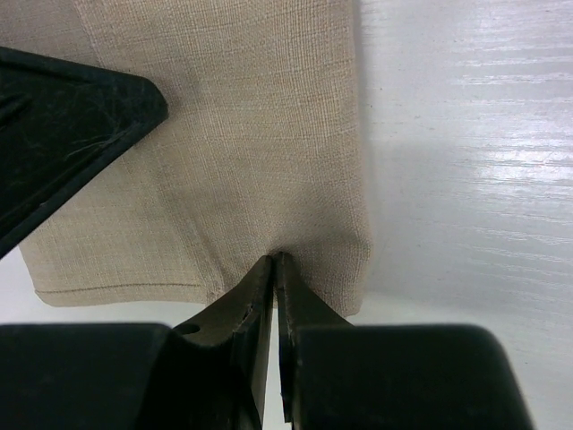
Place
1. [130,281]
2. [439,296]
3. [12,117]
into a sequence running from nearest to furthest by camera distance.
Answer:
[12,117], [439,296], [130,281]

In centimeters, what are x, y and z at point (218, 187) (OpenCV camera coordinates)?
(-2.7, -1.2, 13.7)

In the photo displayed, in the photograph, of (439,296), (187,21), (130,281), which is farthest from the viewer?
(130,281)

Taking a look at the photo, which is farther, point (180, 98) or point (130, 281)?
point (130, 281)

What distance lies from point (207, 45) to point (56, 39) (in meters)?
0.06

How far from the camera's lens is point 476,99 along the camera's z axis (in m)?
0.11

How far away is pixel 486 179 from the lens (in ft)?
0.38

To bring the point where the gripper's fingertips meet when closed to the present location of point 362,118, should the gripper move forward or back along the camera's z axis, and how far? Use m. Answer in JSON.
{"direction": "back", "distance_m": 0.031}

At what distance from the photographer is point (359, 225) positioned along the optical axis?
0.423 ft

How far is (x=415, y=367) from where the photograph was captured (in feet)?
0.10

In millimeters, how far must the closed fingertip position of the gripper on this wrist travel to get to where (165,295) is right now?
63

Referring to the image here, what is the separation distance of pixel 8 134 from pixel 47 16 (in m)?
0.06

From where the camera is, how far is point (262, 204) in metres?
0.14

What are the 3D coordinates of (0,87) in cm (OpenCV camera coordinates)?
(-7.2, -3.3, 8.8)

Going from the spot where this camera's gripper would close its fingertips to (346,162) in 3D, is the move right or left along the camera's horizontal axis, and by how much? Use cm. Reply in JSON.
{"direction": "right", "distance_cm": 2.5}

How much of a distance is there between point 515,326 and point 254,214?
0.11 metres

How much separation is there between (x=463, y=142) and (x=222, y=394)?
10.2cm

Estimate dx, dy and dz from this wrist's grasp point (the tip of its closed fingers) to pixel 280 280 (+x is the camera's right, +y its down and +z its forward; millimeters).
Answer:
(3, 1, -37)

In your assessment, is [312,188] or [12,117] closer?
[12,117]

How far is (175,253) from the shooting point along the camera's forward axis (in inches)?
6.27

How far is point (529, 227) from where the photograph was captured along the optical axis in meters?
0.12

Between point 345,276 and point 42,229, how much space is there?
144mm

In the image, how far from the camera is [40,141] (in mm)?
94

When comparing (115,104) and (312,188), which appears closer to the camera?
(115,104)

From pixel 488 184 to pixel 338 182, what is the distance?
0.161ft

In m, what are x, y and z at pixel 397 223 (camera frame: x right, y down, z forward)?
(0.041, 0.002, 0.132)

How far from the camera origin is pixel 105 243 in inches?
6.51
